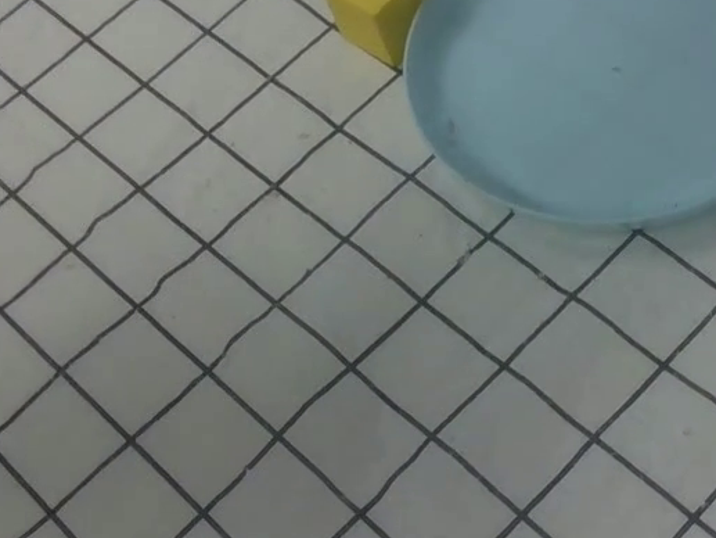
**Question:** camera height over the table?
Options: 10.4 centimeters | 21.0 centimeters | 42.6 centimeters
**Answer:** 42.6 centimeters

